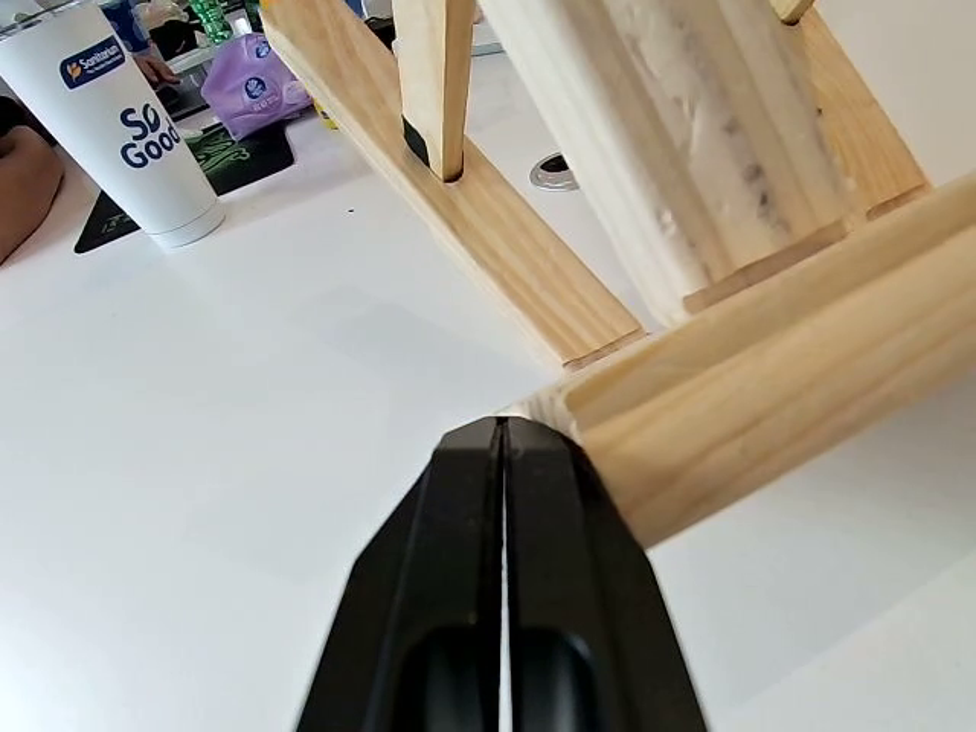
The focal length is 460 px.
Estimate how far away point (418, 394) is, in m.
0.236
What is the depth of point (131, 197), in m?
0.384
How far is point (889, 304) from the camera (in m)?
0.087
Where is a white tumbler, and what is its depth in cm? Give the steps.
Pixel: (113, 128)
Edges: (69, 153), (157, 99)
Apparent span = √((157 - 69)² + (153 - 99)²) = 103 px
Real span ≈ 7.9 cm
Depth = focal length · real span / apparent span = 460 · 7.9 / 103 = 35.3 cm
